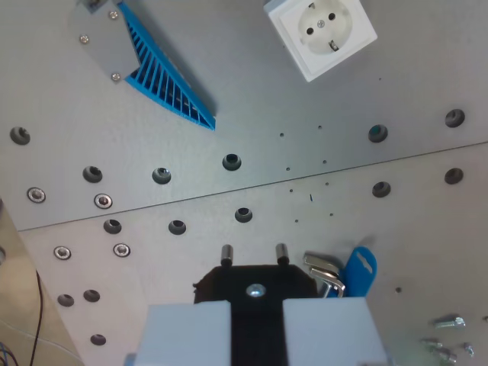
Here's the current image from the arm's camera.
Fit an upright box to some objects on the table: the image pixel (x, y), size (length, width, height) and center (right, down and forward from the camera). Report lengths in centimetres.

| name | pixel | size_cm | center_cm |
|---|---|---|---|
| blue plastic bracket | [156, 78] | [11.7, 3.6, 3.3] | [-7.2, -9.1, 39.3] |

